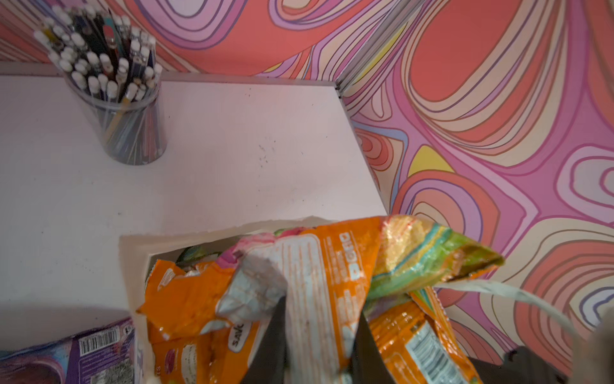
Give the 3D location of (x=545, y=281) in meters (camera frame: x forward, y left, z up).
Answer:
(0.418, -0.461, -0.170)

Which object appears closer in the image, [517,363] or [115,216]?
[517,363]

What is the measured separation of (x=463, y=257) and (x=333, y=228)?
0.176 feet

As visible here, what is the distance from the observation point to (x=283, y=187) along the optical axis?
1.540 ft

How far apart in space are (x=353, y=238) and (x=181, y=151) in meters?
0.40

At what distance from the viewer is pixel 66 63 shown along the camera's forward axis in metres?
0.19

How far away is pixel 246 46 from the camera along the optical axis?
46.2 centimetres

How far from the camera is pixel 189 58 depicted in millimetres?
432

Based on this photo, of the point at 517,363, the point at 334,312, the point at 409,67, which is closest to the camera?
the point at 334,312

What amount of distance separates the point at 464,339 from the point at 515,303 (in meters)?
0.18

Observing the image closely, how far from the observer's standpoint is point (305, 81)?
2.043 ft

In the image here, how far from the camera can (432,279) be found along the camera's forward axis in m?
0.08

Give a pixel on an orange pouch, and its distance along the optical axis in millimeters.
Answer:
(332, 266), 77 millimeters

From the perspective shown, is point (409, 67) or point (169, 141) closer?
point (169, 141)

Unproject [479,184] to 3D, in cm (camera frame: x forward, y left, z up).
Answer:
(47.2, -37.5, 0.8)

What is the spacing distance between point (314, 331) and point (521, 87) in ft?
1.80

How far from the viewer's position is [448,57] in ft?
1.55

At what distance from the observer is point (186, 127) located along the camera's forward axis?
1.326ft
